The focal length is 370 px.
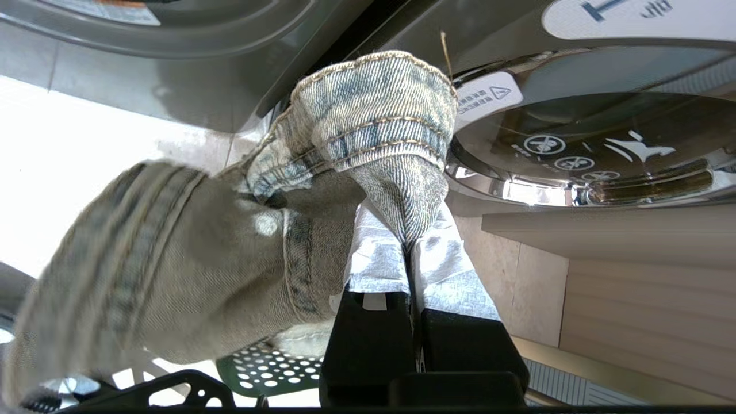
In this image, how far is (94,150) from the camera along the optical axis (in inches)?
27.14

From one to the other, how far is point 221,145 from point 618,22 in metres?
0.723

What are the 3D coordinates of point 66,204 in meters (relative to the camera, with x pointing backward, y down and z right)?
(-0.670, -0.011, -0.553)

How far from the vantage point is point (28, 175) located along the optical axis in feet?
2.117

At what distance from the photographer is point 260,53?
44.7cm

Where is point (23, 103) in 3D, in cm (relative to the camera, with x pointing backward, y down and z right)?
(-64.2, -18.6, -60.4)

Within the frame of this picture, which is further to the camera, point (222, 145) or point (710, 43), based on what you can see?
point (222, 145)

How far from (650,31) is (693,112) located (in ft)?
0.644

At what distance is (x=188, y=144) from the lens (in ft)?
2.506

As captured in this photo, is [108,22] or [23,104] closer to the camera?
[108,22]

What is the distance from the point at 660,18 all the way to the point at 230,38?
0.417 metres

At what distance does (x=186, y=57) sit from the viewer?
18.62 inches

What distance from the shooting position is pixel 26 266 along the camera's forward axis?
646mm

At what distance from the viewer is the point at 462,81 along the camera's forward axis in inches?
15.68

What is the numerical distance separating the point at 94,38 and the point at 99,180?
12.85 inches

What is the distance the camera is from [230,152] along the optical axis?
80.2 cm
